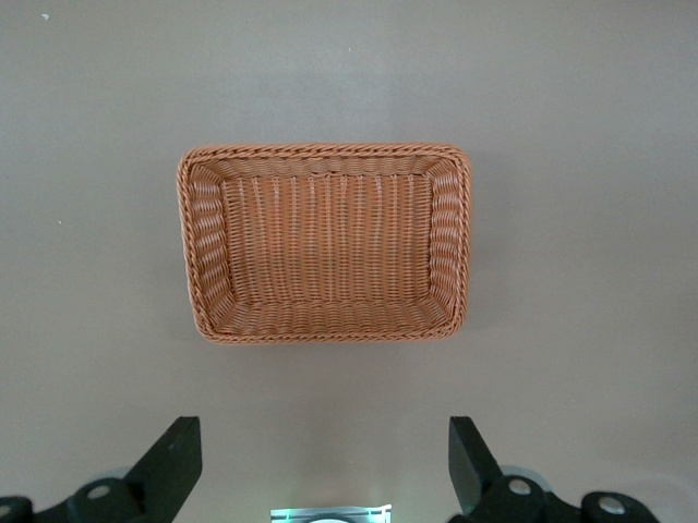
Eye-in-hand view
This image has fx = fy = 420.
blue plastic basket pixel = can't see any blue plastic basket
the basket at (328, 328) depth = 549 millimetres
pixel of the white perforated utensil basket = not in view
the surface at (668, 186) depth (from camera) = 567 millimetres
